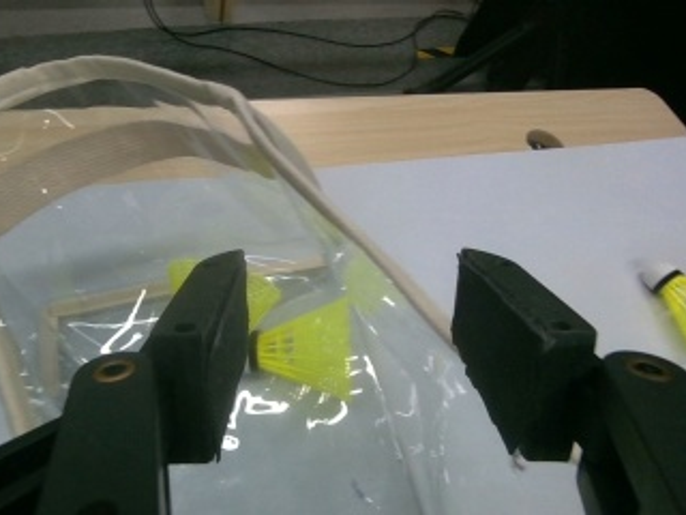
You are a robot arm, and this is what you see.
1. Give me the range from the camera to the spot at pixel (65, 299). Give it in cm.
28.0 centimetres.
2. Which one's nearer, the spot at pixel (318, 56) or the spot at pixel (331, 114)?
The spot at pixel (331, 114).
3. Which is farther out, the spot at pixel (556, 329) or the spot at pixel (474, 260)?
The spot at pixel (474, 260).
4. which is deeper the spot at pixel (43, 277) or the spot at pixel (607, 56)
The spot at pixel (607, 56).
5. Give an estimate of the distance between the spot at pixel (65, 299) and the spot at pixel (474, 260). Give it in cm.
27.4 centimetres.
6. Roughly how far is the spot at pixel (318, 56) from the spot at pixel (556, 329) in the actual scene, in cm?
162.0 centimetres.
